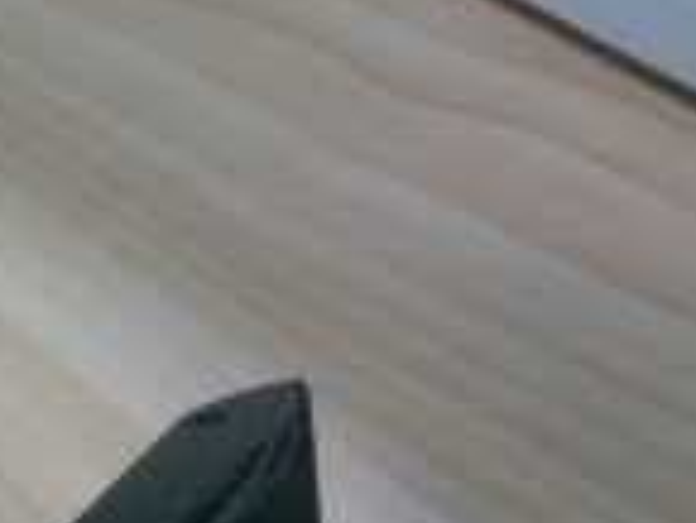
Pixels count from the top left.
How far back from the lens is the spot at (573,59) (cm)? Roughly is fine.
18 centimetres
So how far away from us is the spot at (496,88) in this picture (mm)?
180 millimetres
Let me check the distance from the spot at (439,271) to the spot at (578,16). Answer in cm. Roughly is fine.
5 centimetres
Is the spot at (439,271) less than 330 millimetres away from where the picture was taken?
yes
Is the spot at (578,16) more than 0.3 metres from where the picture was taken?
no
